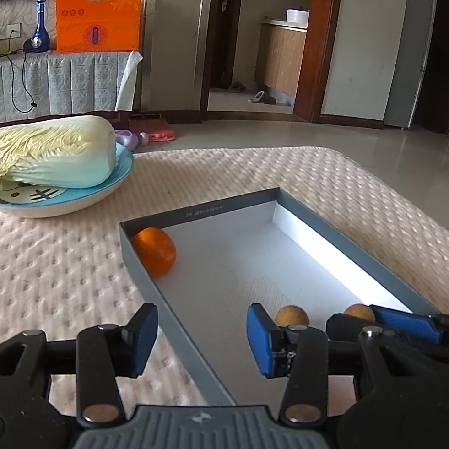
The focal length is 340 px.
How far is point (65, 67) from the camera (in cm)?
136.2
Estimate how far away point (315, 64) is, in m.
2.29
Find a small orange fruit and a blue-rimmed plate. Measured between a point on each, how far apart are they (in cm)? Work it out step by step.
Small orange fruit: pixel (154, 245), depth ≈ 26.2 cm
Blue-rimmed plate: pixel (42, 206), depth ≈ 29.9 cm
Offset across the image ≈ 11.9 cm
Depth offset = 29.9 - 26.2 = 3.7 cm
Straight-line distance = √(offset across the image² + depth offset²) = √(11.9² + 3.7²) = 12.5 cm
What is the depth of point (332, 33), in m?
2.10
